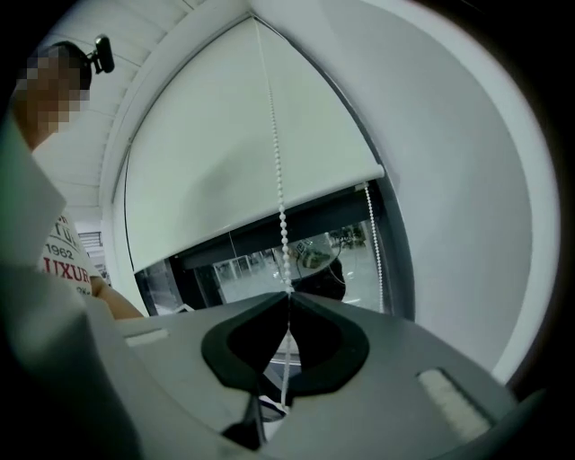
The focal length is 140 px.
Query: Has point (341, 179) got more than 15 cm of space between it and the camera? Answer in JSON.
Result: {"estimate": true}
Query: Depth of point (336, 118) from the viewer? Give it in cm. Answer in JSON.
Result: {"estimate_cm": 26.3}
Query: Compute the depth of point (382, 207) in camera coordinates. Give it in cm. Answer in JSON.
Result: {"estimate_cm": 25.7}
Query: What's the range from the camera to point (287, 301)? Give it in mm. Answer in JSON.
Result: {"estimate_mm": 97}
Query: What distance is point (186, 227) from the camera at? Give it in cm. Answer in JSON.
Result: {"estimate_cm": 40.8}
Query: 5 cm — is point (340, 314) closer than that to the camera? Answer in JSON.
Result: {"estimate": false}
